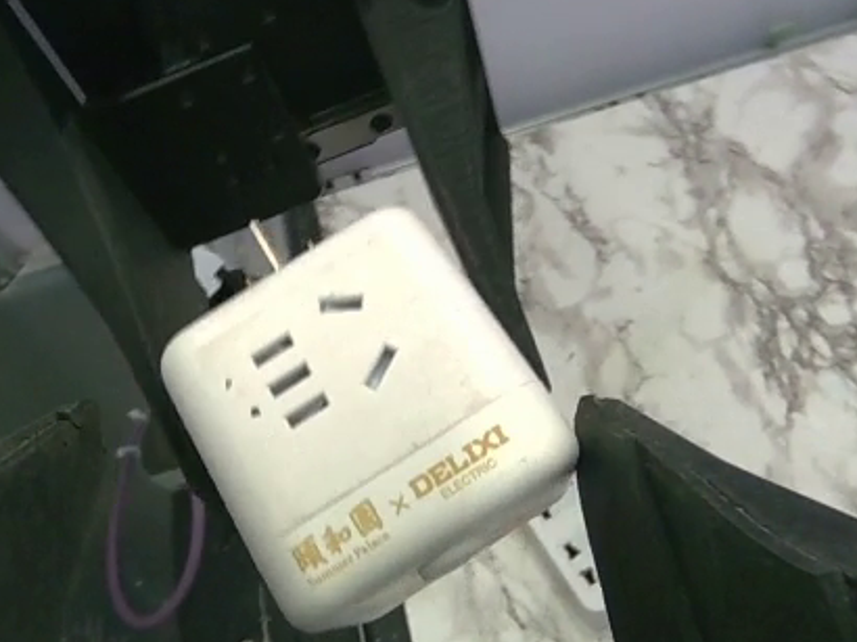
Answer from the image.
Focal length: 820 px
The white charger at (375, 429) is where the marble has to end up. Which way does it move, left or right? Format: JSON
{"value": "left"}
Would carrying the marble to the white charger move it farther from the camera or closer to the camera? Format: JSON
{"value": "closer"}
Against the marble, is the white charger down or up in the picture? Format: JSON
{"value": "down"}
Is the white charger under 70 mm across? Format: JSON
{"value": true}
